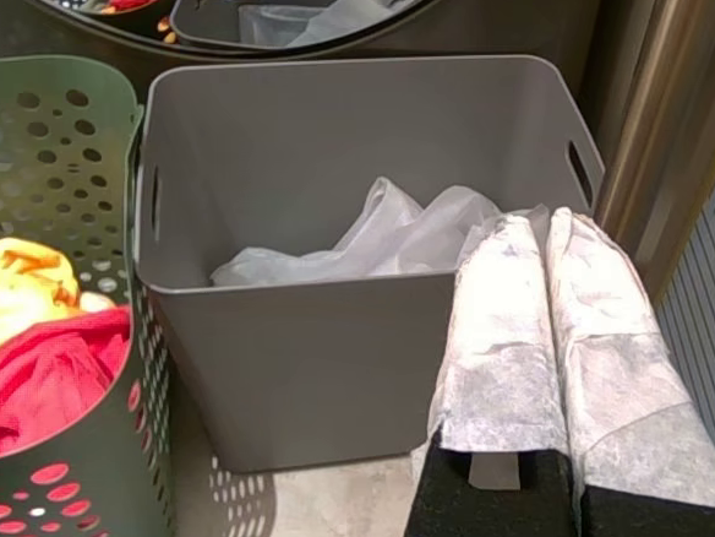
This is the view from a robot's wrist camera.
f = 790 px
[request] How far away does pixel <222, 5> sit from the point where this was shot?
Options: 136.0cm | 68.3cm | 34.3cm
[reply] 68.3cm
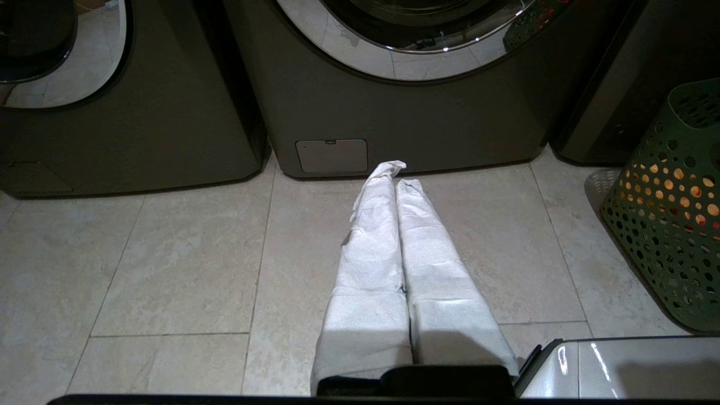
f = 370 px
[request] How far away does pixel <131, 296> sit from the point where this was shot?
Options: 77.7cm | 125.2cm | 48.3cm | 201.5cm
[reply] 77.7cm
